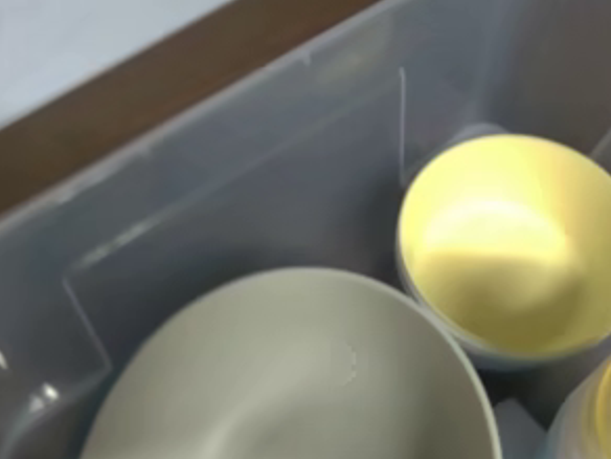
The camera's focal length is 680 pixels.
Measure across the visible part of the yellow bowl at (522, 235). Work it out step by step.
True size ≈ 11.8 cm
Edge pixels: (438, 157), (608, 333)
Size in the image = √((608 − 438)² + (333 − 157)²) = 245 px
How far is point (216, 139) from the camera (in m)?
0.284
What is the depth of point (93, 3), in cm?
41.0
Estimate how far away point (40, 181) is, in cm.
42.2
